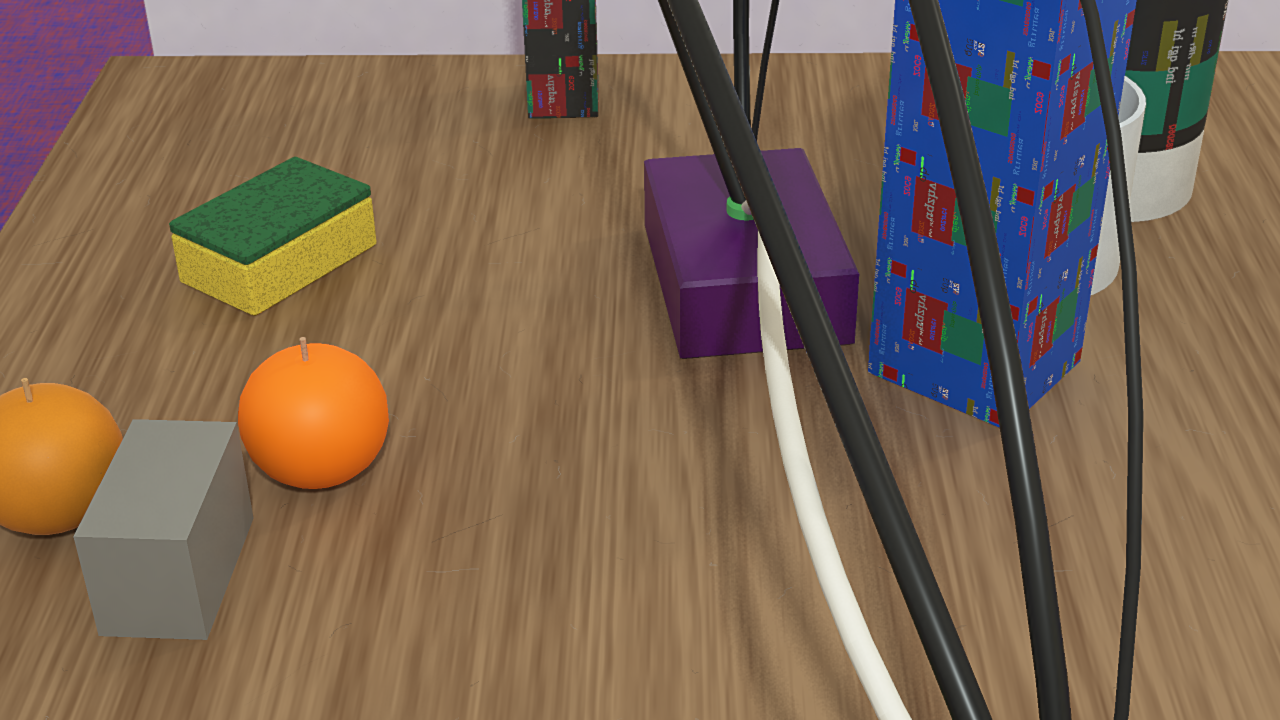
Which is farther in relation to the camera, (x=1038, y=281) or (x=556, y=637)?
(x=1038, y=281)

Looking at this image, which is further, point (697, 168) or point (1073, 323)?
point (697, 168)

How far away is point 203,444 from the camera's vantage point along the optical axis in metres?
0.68

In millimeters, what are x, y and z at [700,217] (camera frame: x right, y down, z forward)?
(29, -68, 835)

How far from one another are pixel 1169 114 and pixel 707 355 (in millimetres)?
270

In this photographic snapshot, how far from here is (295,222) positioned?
0.85 metres

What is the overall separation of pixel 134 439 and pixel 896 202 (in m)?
0.33

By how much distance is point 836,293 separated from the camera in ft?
2.62

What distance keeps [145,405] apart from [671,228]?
0.829 ft

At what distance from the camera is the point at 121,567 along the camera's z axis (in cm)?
64.3

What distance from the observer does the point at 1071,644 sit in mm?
654

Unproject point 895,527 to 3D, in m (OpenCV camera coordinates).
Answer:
(0.066, 0.043, 0.457)

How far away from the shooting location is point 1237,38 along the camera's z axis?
47.34 inches

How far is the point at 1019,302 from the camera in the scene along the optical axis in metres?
0.73

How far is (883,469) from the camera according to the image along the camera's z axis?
465 mm

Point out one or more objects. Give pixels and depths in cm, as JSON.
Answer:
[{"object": "sponge", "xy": [273, 234], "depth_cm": 84.0}]

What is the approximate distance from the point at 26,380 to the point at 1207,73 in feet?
1.89

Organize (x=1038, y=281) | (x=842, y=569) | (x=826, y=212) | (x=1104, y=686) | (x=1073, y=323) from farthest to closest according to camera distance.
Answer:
(x=826, y=212) > (x=1073, y=323) > (x=1038, y=281) > (x=1104, y=686) > (x=842, y=569)
